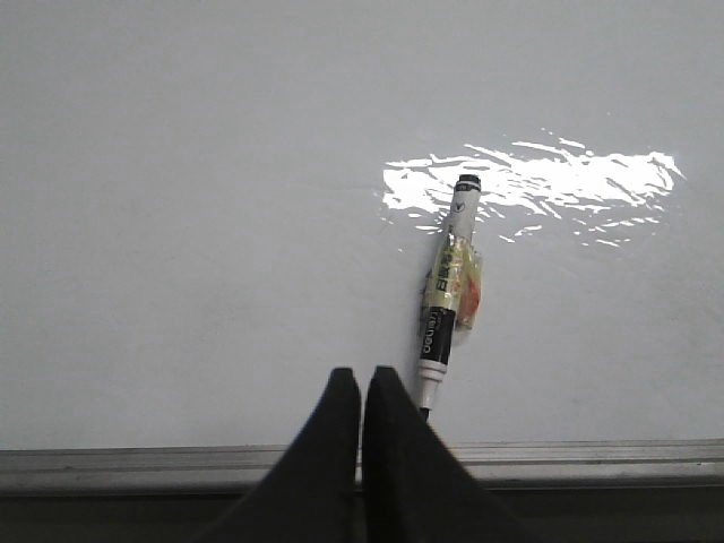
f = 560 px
The board seen at column 169, row 181 — depth? I need it in inches. Return JSON.
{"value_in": 13.3}
For this image, determine the depth of the black-and-white marker seen at column 449, row 289. I need it in inches. Return JSON.
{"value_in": 11.5}
What is the distance between the camera and the spot at column 614, row 17? I need it in inches. Return JSON.
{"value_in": 15.6}
the depth at the spot at column 420, row 398? I need it in inches. Return JSON.
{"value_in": 11.1}
